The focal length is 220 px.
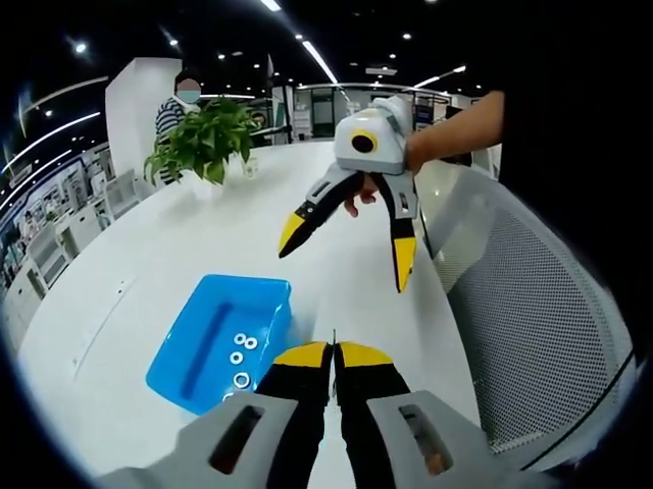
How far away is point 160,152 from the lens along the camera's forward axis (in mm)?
453

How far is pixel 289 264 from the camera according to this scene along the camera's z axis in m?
0.35

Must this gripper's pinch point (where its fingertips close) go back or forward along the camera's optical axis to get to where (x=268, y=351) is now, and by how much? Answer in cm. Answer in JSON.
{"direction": "forward", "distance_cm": 5.8}

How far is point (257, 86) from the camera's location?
13.118 ft

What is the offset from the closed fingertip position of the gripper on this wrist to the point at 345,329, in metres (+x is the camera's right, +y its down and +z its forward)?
(0.013, 0.041, 0.126)

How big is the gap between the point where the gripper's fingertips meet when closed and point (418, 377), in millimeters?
135

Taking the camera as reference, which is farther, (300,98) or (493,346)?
(300,98)

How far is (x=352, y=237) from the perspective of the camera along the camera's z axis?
1.335 ft

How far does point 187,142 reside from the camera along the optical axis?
0.47 m

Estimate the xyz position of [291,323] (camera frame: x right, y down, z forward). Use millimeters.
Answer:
(-49, 96, 251)

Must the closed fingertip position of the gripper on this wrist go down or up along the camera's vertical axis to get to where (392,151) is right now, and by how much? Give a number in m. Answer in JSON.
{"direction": "up", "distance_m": 0.153}

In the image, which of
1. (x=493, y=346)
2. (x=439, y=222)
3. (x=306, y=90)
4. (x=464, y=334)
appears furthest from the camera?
(x=306, y=90)

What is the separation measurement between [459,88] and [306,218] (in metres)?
6.88

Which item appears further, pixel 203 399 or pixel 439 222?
pixel 439 222

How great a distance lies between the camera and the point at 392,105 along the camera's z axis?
7.34 inches

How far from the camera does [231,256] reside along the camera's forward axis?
37.1cm

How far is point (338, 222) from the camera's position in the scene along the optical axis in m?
0.46

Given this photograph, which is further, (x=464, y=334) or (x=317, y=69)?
(x=317, y=69)

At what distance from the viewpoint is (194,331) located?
204mm

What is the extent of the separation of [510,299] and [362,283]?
0.690 feet

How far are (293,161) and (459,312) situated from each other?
98.4 cm

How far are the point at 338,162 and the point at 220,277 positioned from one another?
20.2 cm

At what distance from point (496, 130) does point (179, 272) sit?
596mm

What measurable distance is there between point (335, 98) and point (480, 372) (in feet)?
21.67

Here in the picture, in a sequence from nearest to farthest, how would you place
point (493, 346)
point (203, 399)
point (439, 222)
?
point (203, 399) < point (493, 346) < point (439, 222)

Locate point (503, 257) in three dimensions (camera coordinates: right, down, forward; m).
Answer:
(0.236, 0.016, 0.226)

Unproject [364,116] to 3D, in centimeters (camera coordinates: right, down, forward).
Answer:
(3.4, -13.0, 18.8)
